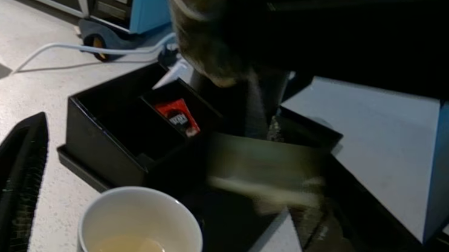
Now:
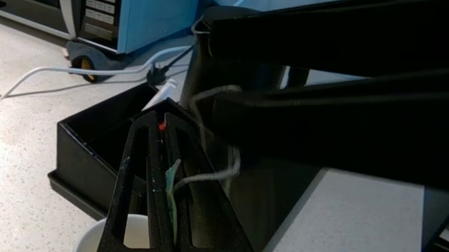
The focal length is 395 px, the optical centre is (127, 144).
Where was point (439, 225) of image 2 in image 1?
[444, 219]
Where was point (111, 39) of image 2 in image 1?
[124, 19]
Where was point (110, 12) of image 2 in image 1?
out of view
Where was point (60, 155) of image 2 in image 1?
[69, 129]
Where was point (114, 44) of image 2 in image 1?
[126, 24]
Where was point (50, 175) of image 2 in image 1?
[59, 149]
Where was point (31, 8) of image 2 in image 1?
out of view
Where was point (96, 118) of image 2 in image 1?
[106, 95]
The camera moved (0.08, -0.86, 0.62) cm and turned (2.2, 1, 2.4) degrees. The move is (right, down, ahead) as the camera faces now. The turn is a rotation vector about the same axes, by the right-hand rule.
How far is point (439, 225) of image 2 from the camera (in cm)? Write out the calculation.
Same point in image 1: (444, 219)
Lens distortion: too large to triangulate
Depth ≈ 90.7 cm
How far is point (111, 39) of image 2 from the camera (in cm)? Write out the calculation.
Same point in image 1: (124, 19)
Lens distortion: small
With the camera's turn undone = (124, 19) rotated by (-2.2, -1, -2.4) degrees = (112, 36)
Parallax in y = 36 − 39 = -3 px, too small to triangulate
Depth ≈ 75.3 cm
